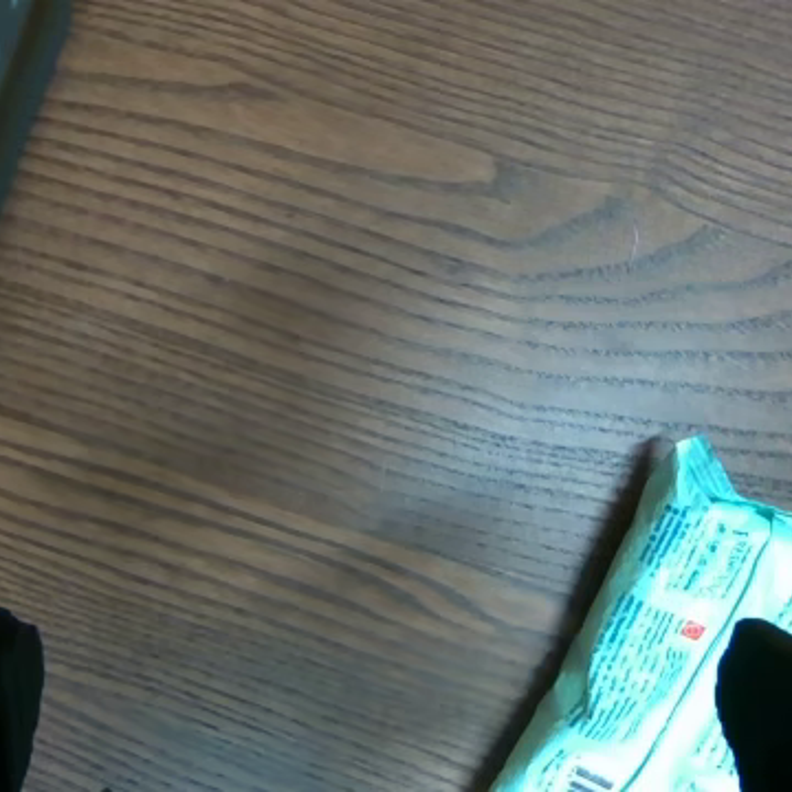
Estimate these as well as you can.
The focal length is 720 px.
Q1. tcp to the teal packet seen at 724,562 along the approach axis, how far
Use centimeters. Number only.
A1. 7.6

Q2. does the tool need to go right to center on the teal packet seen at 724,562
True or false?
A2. true

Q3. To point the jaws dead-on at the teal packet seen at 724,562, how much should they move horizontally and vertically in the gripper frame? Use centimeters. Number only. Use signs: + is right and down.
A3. (9.2, 4.6)

